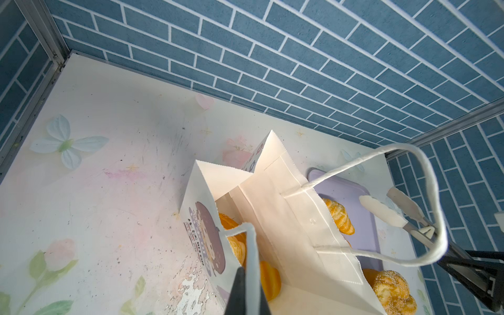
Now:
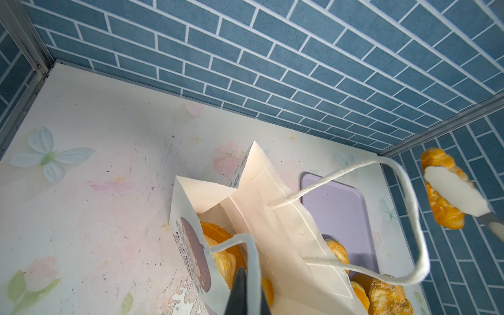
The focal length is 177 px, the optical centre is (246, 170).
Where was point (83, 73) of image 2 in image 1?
[97, 64]
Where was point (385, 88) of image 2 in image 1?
[395, 84]
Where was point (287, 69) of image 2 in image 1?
[297, 64]
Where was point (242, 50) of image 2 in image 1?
[253, 43]
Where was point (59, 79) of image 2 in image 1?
[75, 69]
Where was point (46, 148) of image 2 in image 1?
[63, 135]
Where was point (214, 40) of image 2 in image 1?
[226, 32]
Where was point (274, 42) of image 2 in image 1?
[286, 36]
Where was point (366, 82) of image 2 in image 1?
[377, 78]
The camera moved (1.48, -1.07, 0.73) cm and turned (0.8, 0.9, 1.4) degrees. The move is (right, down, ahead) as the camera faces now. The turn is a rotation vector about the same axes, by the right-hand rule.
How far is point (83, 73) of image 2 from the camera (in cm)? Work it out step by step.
Same point in image 1: (97, 64)
Lens distortion: small, but non-square pixels can throw off triangulation
Depth by eye ≈ 43.8 cm
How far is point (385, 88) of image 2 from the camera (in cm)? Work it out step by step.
Same point in image 1: (395, 84)
Lens distortion: small, but non-square pixels can throw off triangulation
Depth by eye ≈ 54.0 cm
